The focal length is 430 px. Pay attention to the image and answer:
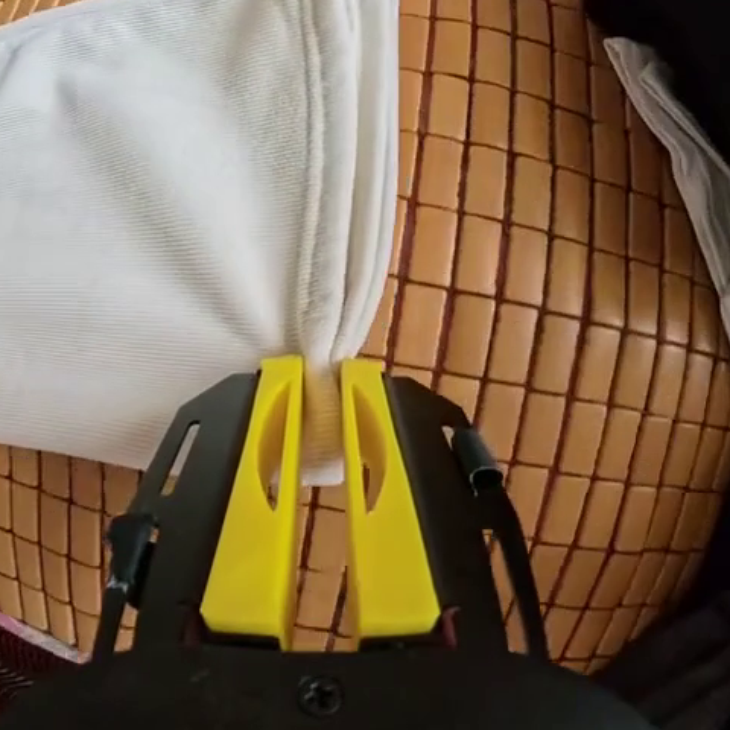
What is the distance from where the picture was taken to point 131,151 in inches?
5.92

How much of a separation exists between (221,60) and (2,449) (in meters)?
0.25

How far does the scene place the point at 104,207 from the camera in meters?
0.15

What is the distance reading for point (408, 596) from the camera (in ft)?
0.21

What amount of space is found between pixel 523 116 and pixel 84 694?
0.863ft

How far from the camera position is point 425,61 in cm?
19.2

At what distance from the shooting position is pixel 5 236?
0.496ft

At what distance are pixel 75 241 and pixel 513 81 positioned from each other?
0.23 metres

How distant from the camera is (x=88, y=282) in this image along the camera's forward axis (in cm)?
15.0

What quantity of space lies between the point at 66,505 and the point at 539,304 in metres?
0.28

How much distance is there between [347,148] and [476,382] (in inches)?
4.69

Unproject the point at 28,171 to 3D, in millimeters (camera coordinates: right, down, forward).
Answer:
(-162, -95, 153)

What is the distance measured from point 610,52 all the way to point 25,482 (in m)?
0.43

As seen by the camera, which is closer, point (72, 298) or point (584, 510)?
point (72, 298)

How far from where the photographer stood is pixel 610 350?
200 mm

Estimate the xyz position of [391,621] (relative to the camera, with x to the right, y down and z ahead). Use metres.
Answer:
(0.005, 0.040, 0.059)

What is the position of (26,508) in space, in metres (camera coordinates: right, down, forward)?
(-0.201, 0.088, 0.196)

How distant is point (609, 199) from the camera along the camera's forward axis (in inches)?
7.74

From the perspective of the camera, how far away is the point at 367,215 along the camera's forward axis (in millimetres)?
148
